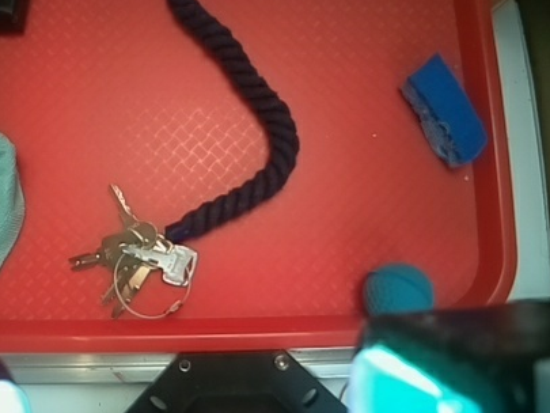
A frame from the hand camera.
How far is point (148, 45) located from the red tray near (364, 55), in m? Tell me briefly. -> Roughly 0.143 meters in a straight line.
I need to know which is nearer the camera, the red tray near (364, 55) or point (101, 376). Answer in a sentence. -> Point (101, 376) sits closer.
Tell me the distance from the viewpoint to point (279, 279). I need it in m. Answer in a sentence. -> It's 0.285 meters away.
